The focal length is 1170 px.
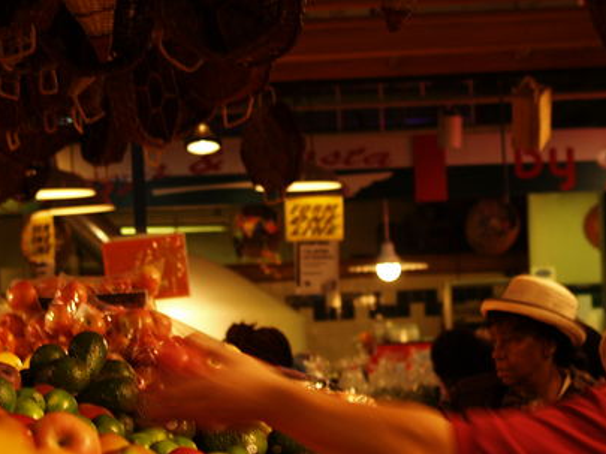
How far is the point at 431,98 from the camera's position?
33.6ft

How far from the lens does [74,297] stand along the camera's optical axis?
484 centimetres

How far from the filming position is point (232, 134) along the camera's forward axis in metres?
11.9

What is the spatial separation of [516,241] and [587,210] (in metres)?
1.26

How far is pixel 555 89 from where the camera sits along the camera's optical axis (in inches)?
455

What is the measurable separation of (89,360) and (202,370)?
6.20 ft

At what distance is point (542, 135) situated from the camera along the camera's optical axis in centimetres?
704

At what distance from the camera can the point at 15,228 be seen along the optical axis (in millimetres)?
16797

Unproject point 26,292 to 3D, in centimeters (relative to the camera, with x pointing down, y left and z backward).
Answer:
(29, 121, -505)

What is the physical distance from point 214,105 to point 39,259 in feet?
17.8

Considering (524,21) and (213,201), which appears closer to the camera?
(524,21)

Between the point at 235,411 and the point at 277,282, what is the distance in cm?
1247

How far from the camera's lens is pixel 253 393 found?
6.38 feet

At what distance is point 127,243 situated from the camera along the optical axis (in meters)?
5.81

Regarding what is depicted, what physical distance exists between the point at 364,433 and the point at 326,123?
37.1 ft

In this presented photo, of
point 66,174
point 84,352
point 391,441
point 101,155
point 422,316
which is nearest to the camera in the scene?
point 391,441

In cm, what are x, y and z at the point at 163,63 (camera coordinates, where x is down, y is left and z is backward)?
(-65, 56, -472)

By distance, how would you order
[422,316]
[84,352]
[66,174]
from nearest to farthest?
[84,352], [66,174], [422,316]

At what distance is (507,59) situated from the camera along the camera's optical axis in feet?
24.9

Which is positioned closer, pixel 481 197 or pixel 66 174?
pixel 66 174

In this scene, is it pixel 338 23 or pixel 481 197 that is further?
pixel 481 197

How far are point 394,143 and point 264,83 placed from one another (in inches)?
274

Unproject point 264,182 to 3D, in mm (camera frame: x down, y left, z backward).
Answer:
(-233, 204, -6105)
